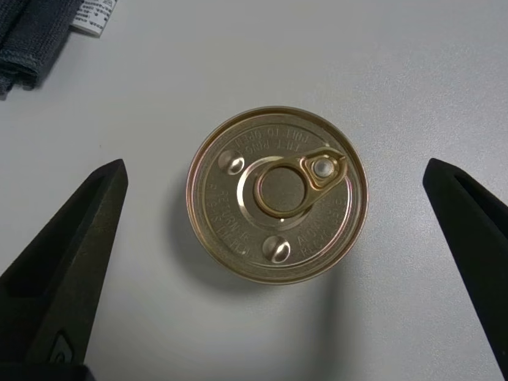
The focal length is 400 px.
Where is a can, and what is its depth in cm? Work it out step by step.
Position in the image: (276, 189)
Edges: (213, 131), (340, 258)
Size in pixels = sqrt((340 - 213)^2 + (258 - 131)^2) = 180 px
Real size: about 6.8 cm
Depth = focal length * real size / size in pixels = 400 * 6.8 / 180 = 15.1 cm
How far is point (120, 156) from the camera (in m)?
0.212
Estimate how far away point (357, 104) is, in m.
0.206
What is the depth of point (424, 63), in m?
0.207
